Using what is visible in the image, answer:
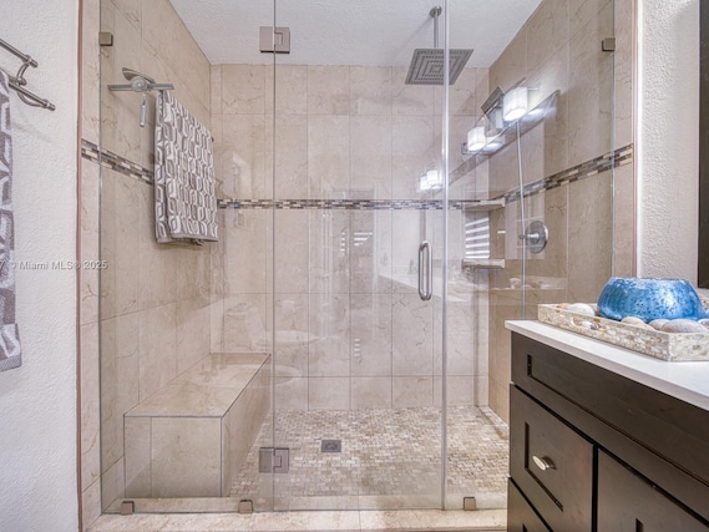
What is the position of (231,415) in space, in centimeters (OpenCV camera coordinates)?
(-56, 68, 141)

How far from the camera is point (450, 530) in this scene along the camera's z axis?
121 centimetres

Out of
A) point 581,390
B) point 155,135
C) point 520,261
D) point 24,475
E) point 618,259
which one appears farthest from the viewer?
point 520,261

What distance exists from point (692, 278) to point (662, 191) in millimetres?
303

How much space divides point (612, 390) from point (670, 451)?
0.12m

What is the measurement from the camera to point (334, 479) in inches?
56.4

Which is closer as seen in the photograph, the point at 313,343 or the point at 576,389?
the point at 576,389

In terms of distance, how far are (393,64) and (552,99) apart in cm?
88

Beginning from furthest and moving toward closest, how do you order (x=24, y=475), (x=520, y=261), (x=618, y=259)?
1. (x=520, y=261)
2. (x=618, y=259)
3. (x=24, y=475)

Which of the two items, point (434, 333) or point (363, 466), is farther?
point (434, 333)

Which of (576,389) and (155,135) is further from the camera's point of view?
(155,135)

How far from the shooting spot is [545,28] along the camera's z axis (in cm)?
158

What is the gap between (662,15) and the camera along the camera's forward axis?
105 centimetres

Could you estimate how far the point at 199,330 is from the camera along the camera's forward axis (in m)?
1.87

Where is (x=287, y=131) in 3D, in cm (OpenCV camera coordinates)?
(-40, -79, 184)

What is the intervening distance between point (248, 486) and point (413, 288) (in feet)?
4.19

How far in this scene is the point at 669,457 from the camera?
0.50 meters

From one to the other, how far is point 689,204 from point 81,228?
6.65 ft

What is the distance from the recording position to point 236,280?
1.94 metres

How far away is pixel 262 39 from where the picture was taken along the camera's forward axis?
1692mm

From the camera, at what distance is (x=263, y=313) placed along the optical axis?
6.27ft

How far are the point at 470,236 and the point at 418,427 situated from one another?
112cm

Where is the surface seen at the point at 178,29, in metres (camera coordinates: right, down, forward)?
(-0.96, -1.29, 1.68)
